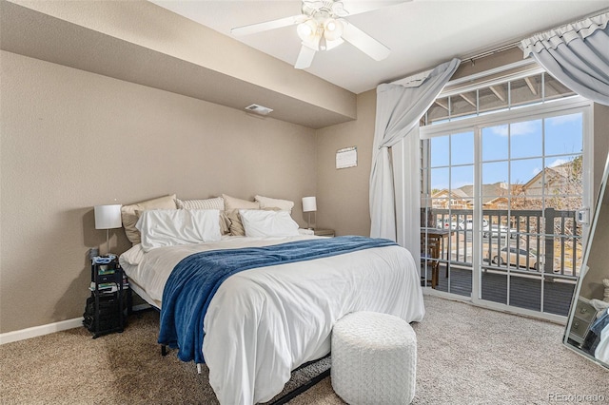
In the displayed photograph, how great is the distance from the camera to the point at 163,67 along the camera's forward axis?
2.66 meters

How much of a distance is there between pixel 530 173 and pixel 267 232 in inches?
107

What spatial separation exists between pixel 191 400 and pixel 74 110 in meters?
2.62

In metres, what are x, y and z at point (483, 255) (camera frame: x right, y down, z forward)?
(1.95, 0.57, 3.22)

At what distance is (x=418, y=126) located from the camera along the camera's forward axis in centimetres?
363

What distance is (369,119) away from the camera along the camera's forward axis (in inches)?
163

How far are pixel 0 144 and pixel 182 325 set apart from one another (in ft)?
7.19

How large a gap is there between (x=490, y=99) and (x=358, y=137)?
5.39 feet

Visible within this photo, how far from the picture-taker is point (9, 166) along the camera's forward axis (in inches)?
93.8

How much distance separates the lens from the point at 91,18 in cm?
210

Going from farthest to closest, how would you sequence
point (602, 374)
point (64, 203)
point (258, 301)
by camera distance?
point (64, 203), point (602, 374), point (258, 301)

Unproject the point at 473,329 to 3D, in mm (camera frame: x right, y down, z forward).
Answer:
(1462, 1100, 2568)

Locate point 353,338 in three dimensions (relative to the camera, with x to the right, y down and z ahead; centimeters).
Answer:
(27, 74, 162)

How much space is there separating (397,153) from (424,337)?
2175 millimetres

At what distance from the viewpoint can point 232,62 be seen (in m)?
2.88

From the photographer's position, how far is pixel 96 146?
2789 mm

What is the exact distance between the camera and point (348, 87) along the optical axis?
13.3 feet

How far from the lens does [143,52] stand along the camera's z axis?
241 cm

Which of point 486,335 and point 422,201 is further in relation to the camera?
point 422,201

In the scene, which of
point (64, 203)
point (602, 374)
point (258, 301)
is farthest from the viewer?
point (64, 203)

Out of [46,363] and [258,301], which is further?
[46,363]

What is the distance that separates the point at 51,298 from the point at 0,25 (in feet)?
6.95

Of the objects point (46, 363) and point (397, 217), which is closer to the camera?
point (46, 363)
